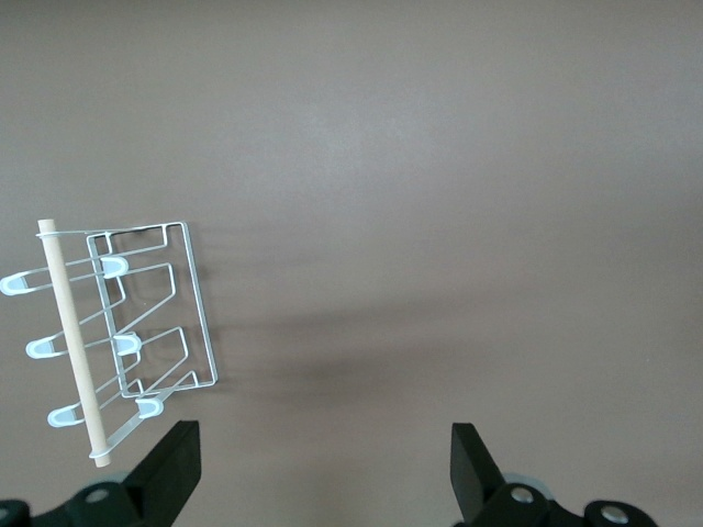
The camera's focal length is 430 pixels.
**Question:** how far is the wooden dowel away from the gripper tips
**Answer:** Around 0.366 m

